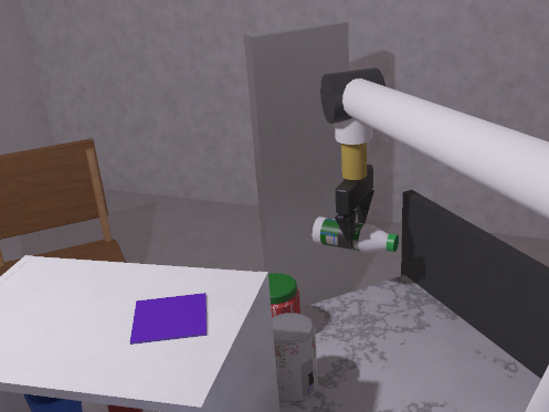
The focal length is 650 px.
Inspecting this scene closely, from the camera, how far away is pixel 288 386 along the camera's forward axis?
91.5 centimetres

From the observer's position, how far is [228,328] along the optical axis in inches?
28.01

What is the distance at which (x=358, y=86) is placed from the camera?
94.8 centimetres

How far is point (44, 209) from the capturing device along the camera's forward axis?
7.526 feet

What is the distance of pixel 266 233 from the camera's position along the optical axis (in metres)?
2.497

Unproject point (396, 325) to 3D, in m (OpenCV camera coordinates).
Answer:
(0.204, 0.200, 1.085)

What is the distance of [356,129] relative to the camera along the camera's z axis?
40.07 inches

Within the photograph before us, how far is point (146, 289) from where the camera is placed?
797 mm

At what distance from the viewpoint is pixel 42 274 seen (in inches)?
33.50

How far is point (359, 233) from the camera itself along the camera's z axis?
1.106m

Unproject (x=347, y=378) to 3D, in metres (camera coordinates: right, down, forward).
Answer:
(0.110, 0.259, 0.972)
